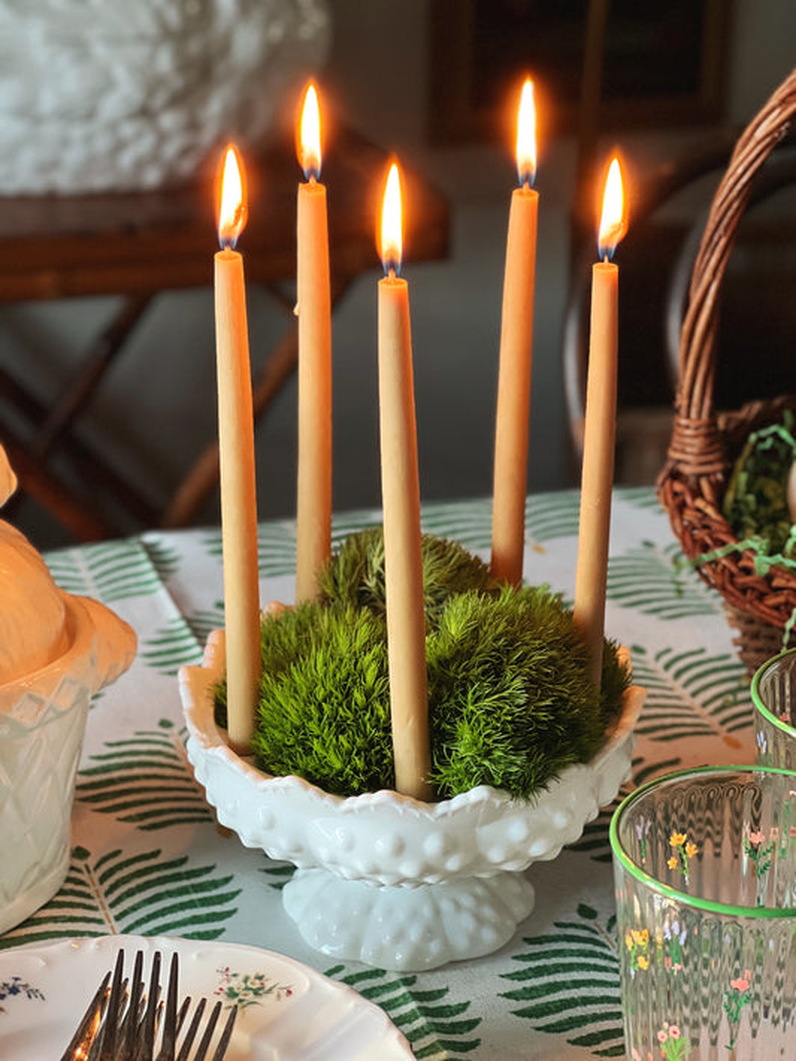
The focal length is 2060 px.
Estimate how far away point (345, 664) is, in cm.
90.8
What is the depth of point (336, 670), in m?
0.906
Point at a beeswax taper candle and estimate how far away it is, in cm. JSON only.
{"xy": [238, 464], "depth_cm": 90.8}
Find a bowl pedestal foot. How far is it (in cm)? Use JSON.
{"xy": [408, 916], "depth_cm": 94.0}
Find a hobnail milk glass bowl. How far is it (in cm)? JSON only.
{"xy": [396, 842], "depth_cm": 87.5}
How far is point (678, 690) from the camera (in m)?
1.220
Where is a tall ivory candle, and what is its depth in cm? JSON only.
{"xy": [400, 520], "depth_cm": 85.8}
